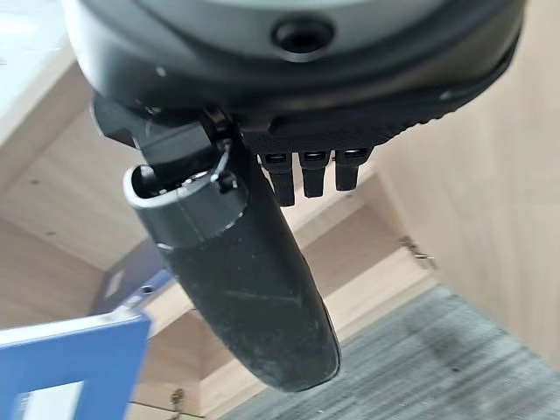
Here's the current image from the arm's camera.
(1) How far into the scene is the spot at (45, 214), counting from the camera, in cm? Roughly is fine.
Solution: Approximately 61 cm.
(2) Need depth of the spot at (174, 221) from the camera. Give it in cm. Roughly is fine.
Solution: Approximately 7 cm.
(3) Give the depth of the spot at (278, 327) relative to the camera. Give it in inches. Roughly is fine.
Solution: Approximately 3 in.
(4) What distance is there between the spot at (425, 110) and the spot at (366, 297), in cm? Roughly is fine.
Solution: Approximately 66 cm.
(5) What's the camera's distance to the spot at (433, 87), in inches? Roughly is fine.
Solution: Approximately 2 in.
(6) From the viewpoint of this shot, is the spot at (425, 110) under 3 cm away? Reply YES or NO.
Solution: NO.
